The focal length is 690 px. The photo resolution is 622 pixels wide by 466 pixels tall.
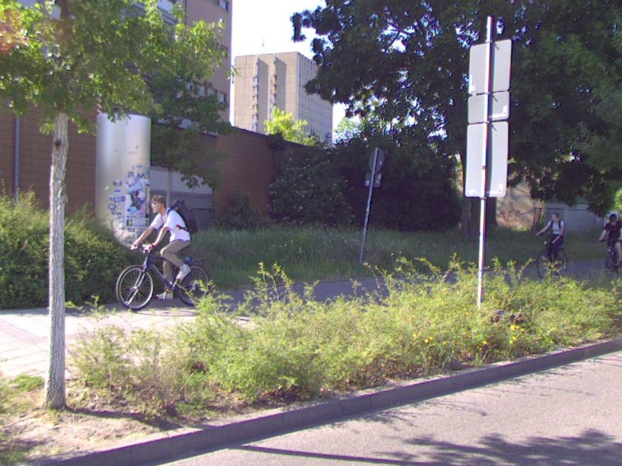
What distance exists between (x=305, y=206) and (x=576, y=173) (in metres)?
11.4

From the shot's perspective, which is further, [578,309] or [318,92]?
[318,92]

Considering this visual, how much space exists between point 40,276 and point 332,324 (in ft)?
16.8

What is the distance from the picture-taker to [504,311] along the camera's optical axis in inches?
351

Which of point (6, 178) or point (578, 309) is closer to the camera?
point (578, 309)

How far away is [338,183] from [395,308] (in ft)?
79.1

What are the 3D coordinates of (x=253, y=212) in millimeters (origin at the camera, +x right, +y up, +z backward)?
(-2378, 816, -28106)

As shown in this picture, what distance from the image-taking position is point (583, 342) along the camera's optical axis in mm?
8889

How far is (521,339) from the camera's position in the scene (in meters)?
8.24

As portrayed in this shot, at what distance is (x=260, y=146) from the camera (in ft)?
102

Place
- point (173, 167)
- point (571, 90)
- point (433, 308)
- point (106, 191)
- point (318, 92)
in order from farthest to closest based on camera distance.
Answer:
point (318, 92) > point (571, 90) > point (173, 167) > point (106, 191) > point (433, 308)

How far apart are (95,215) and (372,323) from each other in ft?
20.5

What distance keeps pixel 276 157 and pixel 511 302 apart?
23.4m

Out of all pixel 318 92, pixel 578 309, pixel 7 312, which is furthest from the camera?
pixel 318 92

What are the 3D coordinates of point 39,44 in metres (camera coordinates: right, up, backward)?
(-1.77, 1.18, -4.36)

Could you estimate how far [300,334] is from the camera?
687 cm

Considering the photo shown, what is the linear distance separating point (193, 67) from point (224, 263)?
10.3 metres

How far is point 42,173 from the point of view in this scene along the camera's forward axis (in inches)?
743

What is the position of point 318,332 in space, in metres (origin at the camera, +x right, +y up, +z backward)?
(0.07, -1.02, -7.34)

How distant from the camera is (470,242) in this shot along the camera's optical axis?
2543 cm

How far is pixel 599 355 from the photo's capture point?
8608mm

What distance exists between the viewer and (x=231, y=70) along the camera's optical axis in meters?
6.00

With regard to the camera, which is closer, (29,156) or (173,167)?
(173,167)
